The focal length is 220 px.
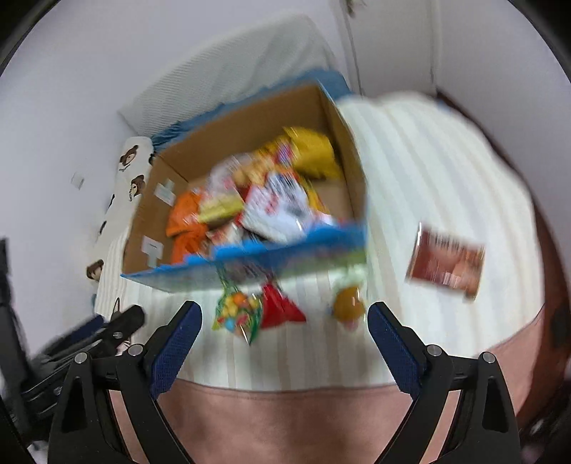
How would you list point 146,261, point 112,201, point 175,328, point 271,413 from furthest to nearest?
1. point 112,201
2. point 146,261
3. point 271,413
4. point 175,328

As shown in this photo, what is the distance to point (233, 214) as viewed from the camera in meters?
0.29

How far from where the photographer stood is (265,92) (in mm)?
1164

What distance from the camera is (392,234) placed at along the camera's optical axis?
0.24 metres

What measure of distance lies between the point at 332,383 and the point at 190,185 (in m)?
0.44

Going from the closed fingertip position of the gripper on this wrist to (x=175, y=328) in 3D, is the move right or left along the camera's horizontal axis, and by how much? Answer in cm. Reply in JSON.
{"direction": "left", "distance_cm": 4.8}

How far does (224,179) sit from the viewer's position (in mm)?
292

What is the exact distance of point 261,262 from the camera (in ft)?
0.72

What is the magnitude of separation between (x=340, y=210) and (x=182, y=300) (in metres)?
0.28

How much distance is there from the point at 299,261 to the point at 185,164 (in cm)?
32.2

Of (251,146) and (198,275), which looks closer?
(198,275)

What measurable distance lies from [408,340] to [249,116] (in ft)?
1.18

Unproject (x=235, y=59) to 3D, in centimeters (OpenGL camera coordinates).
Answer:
(-31.9, 119.8, -104.0)

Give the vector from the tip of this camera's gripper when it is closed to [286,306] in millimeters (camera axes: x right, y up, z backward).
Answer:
(2, -38, -126)

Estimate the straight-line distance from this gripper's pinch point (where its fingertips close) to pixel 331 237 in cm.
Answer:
7.2

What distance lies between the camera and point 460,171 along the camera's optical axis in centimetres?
22.4

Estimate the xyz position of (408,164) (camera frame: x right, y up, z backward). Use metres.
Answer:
(0.171, 0.108, -0.254)

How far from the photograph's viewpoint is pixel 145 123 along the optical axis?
126.7cm

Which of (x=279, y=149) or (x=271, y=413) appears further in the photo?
(x=279, y=149)

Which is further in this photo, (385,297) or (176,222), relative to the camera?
(176,222)

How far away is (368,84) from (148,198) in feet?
6.09

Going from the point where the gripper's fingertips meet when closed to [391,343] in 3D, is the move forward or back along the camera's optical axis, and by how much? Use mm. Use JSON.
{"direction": "back", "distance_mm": 50}

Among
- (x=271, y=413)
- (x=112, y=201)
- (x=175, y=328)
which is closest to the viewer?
(x=175, y=328)

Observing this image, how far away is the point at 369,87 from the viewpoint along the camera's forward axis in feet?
4.58

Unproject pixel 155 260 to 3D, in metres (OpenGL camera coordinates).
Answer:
(-0.216, -0.029, -0.325)

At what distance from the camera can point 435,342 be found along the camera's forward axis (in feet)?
0.58
